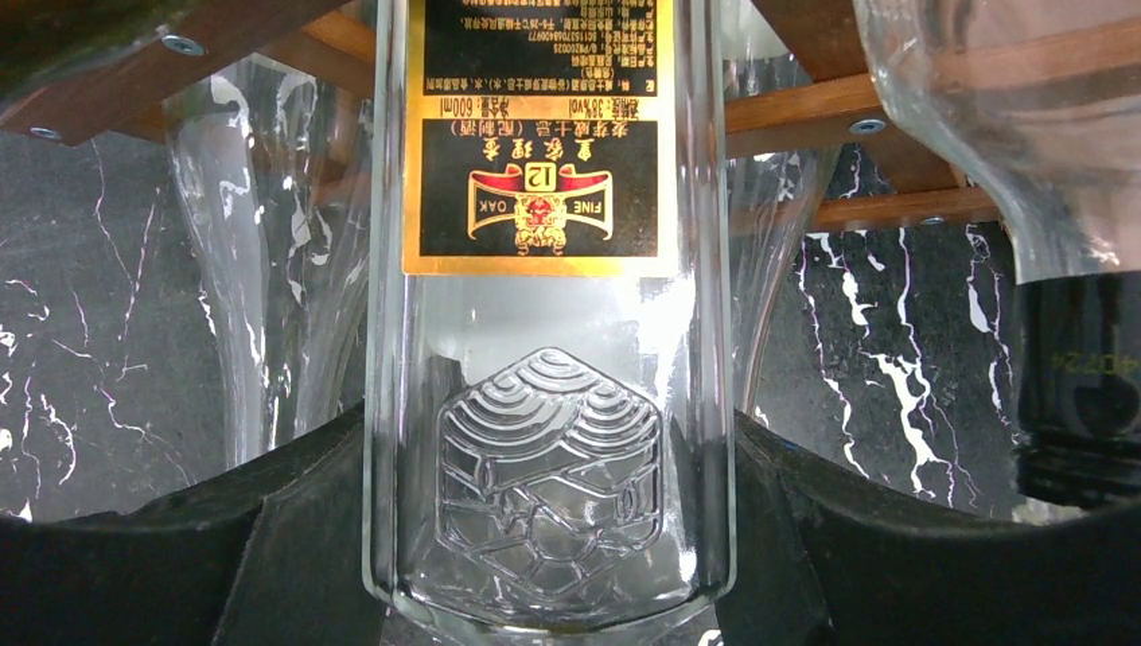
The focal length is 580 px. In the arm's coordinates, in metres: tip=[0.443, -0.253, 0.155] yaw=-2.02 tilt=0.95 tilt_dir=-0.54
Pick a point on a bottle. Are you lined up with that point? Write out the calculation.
Bottle: pixel (548, 444)
Where the gripper would land if lowered straight down: (550, 397)
Gap right in the picture ≈ -0.006 m
Gap up in the picture ≈ -0.005 m
Picture right, in the arm's axes = (cos(yaw), sin(yaw)) = (cos(-2.02), sin(-2.02)) = (-0.434, -0.901)
Picture up, in the arm's axes = (-sin(yaw), cos(yaw)) = (0.901, -0.434)
Move = gap right × picture right + gap up × picture up = -0.006 × (-0.434, -0.901) + (-0.005) × (0.901, -0.434) = (-0.002, 0.008) m
New position = tip + move = (0.443, -0.253) + (-0.002, 0.008) = (0.441, -0.245) m
Length of the move = √((-0.002)² + 0.008²) = 0.008 m
Lined up (within 0.02 m)? 0.008 < 0.02, so yes
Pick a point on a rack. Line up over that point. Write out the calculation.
Rack: pixel (73, 106)
Where the gripper would land if lowered straight down: (550, 397)
Gap right in the picture ≈ -0.129 m
Gap up in the picture ≈ 0.078 m
Picture right, in the arm's axes = (cos(yaw), sin(yaw)) = (cos(-2.02), sin(-2.02)) = (-0.434, -0.901)
Picture up, in the arm's axes = (-sin(yaw), cos(yaw)) = (0.901, -0.434)
Move = gap right × picture right + gap up × picture up = -0.129 × (-0.434, -0.901) + 0.078 × (0.901, -0.434) = (0.126, 0.082) m
New position = tip + move = (0.443, -0.253) + (0.126, 0.082) = (0.569, -0.171) m
Length of the move = √(0.126² + 0.082²) = 0.150 m
Lined up already (within 0.02 m)? 0.150 ≥ 0.02, so no
